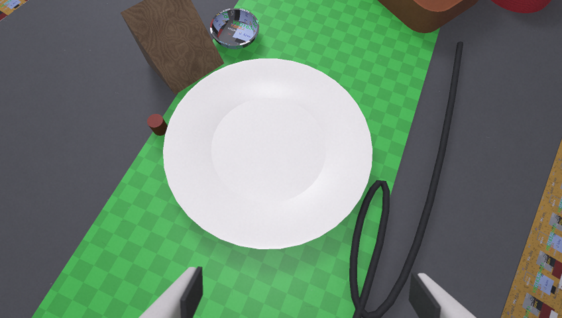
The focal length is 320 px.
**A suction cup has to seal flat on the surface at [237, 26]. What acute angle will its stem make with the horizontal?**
90°

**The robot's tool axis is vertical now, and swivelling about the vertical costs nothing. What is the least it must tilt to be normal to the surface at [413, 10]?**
90°

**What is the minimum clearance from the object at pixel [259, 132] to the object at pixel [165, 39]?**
19 millimeters

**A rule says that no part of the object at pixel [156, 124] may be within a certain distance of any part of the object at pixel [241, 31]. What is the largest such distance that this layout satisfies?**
109 millimeters

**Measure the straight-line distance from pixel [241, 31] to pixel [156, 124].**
155 millimeters

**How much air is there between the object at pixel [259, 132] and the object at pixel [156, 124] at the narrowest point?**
5 millimeters

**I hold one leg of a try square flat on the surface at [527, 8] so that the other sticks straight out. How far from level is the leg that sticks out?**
0°

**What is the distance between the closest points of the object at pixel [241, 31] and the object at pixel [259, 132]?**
22 millimeters

